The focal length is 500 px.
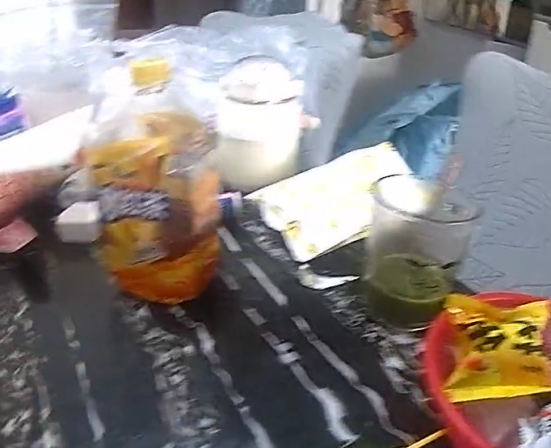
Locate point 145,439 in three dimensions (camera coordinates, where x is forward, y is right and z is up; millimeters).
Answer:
(294, -88, -135)

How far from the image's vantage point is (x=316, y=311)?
1.366ft

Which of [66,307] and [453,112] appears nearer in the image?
[66,307]

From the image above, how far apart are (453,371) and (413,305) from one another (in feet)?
0.327

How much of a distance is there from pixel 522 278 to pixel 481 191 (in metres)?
0.140

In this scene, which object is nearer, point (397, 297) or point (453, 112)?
point (397, 297)

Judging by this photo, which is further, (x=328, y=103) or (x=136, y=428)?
(x=328, y=103)

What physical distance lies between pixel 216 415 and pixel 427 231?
0.194 meters

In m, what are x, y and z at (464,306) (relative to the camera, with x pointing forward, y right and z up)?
(0.292, 0.118, -0.049)

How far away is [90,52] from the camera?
0.632 metres

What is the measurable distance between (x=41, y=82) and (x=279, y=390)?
1.721 ft

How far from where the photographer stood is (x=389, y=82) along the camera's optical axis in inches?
86.17

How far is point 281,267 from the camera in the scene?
18.67 inches

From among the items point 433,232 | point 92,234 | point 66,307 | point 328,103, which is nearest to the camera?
point 433,232

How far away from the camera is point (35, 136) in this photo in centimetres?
49.5

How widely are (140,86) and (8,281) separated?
0.799ft

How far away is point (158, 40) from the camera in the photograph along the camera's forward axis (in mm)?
825

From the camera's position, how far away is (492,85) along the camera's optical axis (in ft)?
2.150

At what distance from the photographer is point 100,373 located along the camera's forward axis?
1.139ft

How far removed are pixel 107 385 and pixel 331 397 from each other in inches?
6.46

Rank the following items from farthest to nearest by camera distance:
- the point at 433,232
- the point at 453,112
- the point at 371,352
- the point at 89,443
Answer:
the point at 453,112, the point at 371,352, the point at 433,232, the point at 89,443

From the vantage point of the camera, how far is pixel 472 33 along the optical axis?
2105 mm

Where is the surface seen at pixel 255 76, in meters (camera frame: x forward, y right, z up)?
(0.547, -0.025, 0.168)
